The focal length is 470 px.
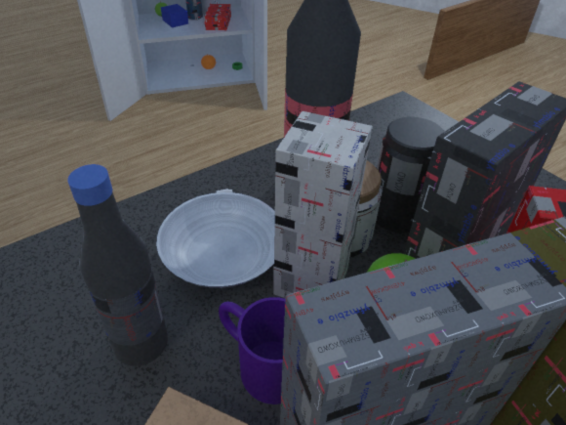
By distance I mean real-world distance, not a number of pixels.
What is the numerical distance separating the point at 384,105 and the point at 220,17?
1.43 m

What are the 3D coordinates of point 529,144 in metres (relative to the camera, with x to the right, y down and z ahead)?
(0.237, -0.066, 0.466)

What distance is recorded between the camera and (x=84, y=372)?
0.48m

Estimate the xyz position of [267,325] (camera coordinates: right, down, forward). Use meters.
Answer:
(-0.016, 0.117, 0.491)

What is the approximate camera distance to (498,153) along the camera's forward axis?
436 millimetres

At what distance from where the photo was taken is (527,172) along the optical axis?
0.53 metres

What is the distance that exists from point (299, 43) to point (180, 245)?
0.29 m

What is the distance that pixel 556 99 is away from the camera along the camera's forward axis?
510 millimetres

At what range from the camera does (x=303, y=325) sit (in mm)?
283

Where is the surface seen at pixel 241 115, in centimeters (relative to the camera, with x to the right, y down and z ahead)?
(-18.6, -43.1, 207.2)

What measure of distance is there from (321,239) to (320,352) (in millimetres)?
207

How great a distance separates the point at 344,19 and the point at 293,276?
293 mm

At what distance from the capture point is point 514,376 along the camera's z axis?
361 millimetres

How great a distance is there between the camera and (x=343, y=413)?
0.968 feet

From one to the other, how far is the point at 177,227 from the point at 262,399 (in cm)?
24.5

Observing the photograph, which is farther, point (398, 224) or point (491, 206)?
point (398, 224)

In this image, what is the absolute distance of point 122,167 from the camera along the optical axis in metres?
1.79

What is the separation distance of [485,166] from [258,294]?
0.28 meters

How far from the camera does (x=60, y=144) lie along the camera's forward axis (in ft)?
6.20
